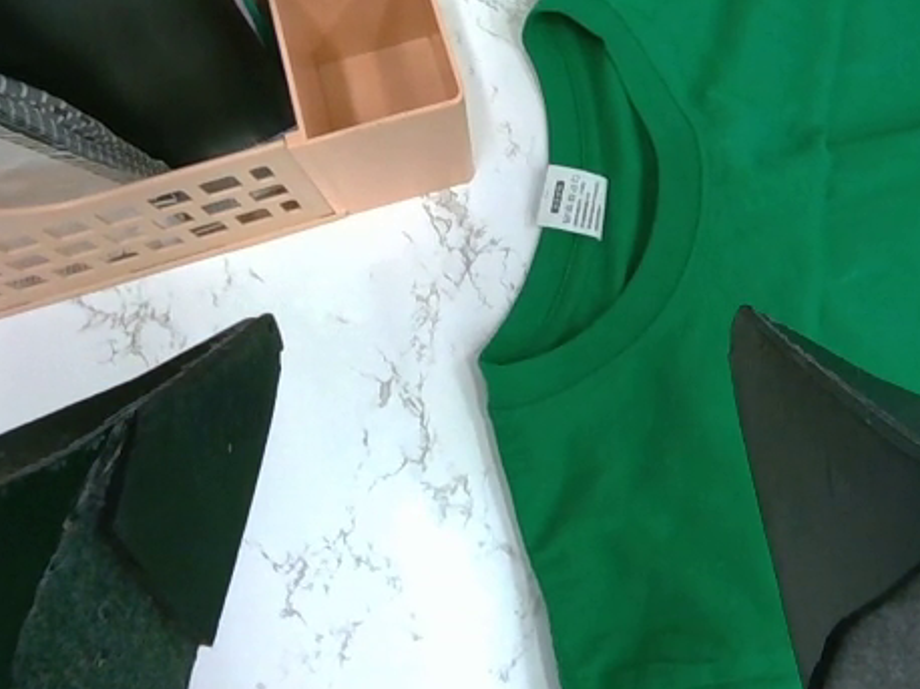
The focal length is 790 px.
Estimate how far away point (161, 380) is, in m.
0.108
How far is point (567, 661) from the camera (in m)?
0.314
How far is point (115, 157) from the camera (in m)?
0.295
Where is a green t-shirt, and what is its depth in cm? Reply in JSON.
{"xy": [840, 53], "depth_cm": 39.3}
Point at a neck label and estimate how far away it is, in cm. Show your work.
Pixel: (571, 207)
Endpoints: (543, 194), (606, 207)
Size in pixels = sqrt((606 - 543)^2 + (207 - 194)^2) = 64 px
Physical size: about 3.0 cm
Depth = focal length * physical size / size in pixels = 790 * 3.0 / 64 = 37.0 cm
